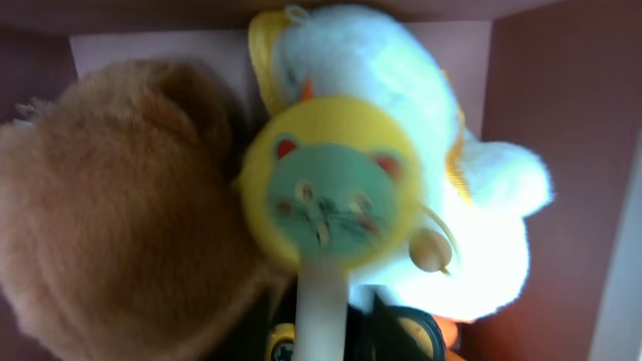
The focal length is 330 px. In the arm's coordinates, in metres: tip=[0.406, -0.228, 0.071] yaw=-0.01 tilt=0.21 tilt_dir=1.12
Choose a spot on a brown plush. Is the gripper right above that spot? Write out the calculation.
Brown plush: at (136, 271)
Going straight down, the gripper lands at: (318, 296)
Offset right in the picture ~ -0.049 m
Offset up in the picture ~ 0.012 m
Picture right, in the arm's axes = (cos(yaw), sin(yaw)) = (cos(-0.01), sin(-0.01)) = (1.000, -0.010)
Picture up, in the arm's axes = (-sin(yaw), cos(yaw)) = (0.010, 1.000)
Move = offset right * picture right + offset up * picture up = -0.049 * (1.000, -0.010) + 0.012 * (0.010, 1.000) = (-0.049, 0.012) m
Target = tip + move = (0.406, -0.228) + (-0.049, 0.012) = (0.357, -0.216) m
Distance to move = sqrt((-0.049)**2 + 0.012**2) = 0.050 m
Lined up (within 0.02 m)? 0.050 >= 0.02, so no
